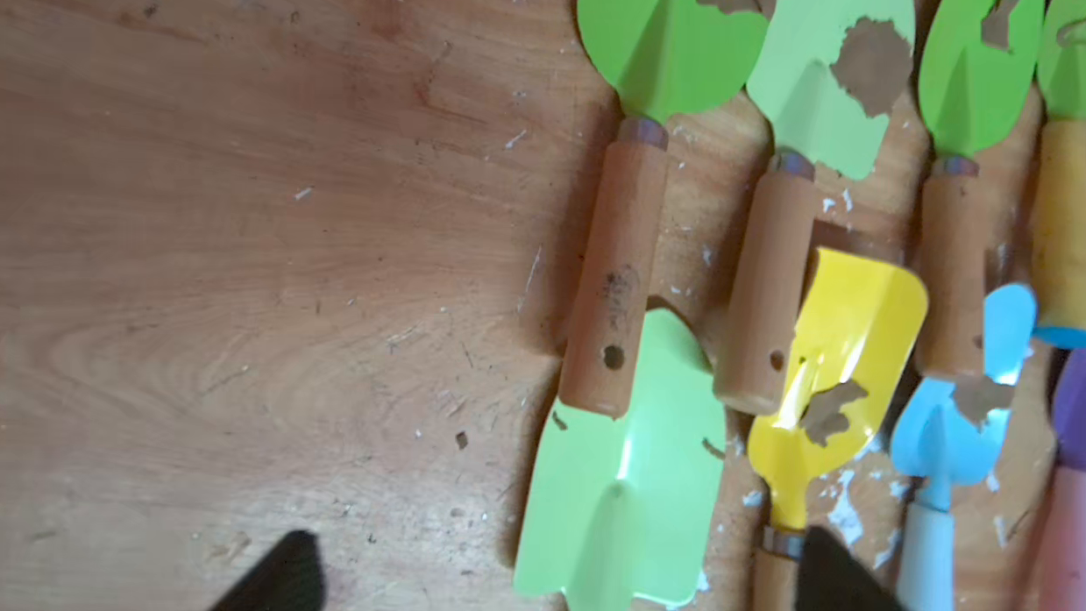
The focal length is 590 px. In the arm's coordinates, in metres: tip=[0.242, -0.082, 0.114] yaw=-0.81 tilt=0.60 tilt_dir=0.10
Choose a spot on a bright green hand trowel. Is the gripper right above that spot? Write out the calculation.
Bright green hand trowel: at (623, 489)
Spot straight below the gripper: (427, 395)
Offset right in the image ~ 0.069 m
Offset up in the image ~ -0.038 m
Image right, in the arm's axes = (cos(yaw), sin(yaw)) = (cos(-0.81), sin(-0.81)) = (0.689, -0.724)
Image up, in the arm's axes = (-sin(yaw), cos(yaw)) = (0.724, 0.689)
Move = offset right * image right + offset up * image up = 0.069 * (0.689, -0.724) + (-0.038) * (0.724, 0.689) = (0.020, -0.076) m
Goal = tip + move = (0.242, -0.082) + (0.020, -0.076) = (0.262, -0.158) m
Length of the move = sqrt(0.020**2 + (-0.076)**2) = 0.079 m
Lined up (within 0.02 m)? 0.079 >= 0.02, so no
